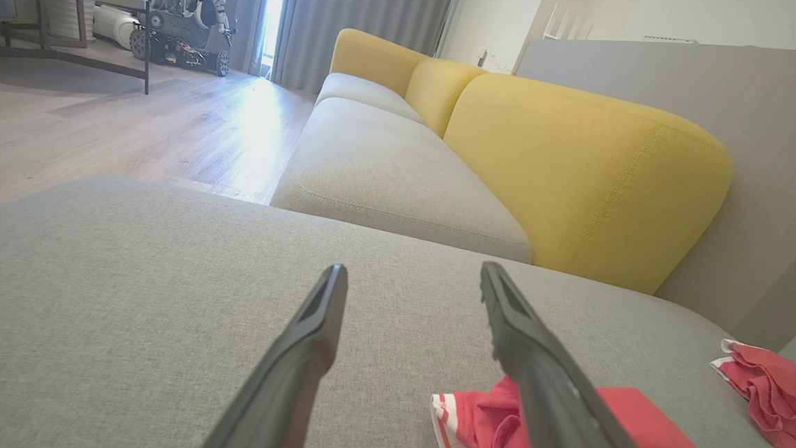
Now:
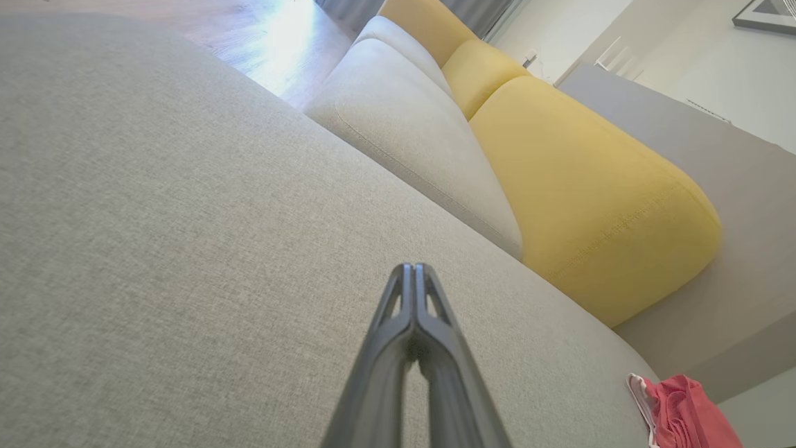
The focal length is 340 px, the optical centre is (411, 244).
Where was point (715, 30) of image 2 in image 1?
out of view
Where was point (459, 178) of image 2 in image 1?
[440, 201]
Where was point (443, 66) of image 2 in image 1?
[405, 94]
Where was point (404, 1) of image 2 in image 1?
[349, 51]
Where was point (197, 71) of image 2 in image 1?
[139, 210]
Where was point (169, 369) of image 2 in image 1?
out of view
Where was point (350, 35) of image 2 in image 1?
[313, 100]
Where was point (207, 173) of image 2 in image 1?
[151, 313]
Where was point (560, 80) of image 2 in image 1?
[516, 66]
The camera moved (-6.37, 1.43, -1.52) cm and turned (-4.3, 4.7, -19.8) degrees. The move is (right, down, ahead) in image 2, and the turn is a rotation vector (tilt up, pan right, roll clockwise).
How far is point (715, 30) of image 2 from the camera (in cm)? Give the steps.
Same point in image 1: out of view, so can't triangulate
Depth by eye: about 140.8 cm
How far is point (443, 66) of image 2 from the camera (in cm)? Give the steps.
Same point in image 1: (405, 94)
Lens distortion: small
With the camera's turn undone = (405, 94) rotated by (4.3, -4.7, 19.8) degrees = (434, 65)
Shift in x = 434 - 443 = -9 px, too small to triangulate
Depth by eye: about 257.8 cm
